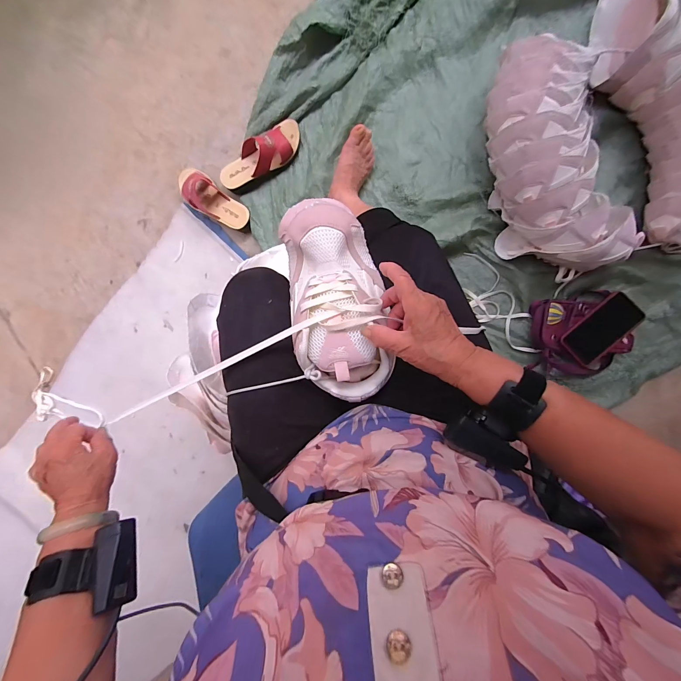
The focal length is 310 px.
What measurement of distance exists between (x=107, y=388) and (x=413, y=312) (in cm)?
92.0

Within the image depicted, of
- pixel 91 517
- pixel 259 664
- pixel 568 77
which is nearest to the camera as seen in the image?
pixel 259 664

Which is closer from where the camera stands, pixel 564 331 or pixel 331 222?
pixel 331 222

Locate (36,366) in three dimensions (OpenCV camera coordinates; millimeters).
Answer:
(-900, 77, 905)

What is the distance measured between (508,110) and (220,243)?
0.691m

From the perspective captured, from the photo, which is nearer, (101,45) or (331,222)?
(331,222)

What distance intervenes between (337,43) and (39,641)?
108.5cm

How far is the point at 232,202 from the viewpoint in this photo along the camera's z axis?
2.543 feet

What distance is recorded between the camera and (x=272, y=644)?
0.525 ft

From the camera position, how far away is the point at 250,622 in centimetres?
17.6

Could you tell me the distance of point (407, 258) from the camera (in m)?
0.391

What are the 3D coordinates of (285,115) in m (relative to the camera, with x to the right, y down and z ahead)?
(-0.134, -0.553, 0.750)

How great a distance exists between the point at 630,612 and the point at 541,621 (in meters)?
0.042

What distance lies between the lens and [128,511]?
2.882ft

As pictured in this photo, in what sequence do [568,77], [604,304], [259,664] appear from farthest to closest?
[604,304]
[568,77]
[259,664]

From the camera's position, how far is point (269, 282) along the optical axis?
0.402 metres

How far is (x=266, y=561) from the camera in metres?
0.207

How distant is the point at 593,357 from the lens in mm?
650

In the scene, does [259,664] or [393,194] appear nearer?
[259,664]

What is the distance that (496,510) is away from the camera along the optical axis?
210 mm

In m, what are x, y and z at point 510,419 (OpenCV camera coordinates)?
(0.150, 0.070, 0.269)

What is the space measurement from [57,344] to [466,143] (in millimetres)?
1209

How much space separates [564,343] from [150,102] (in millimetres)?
1193
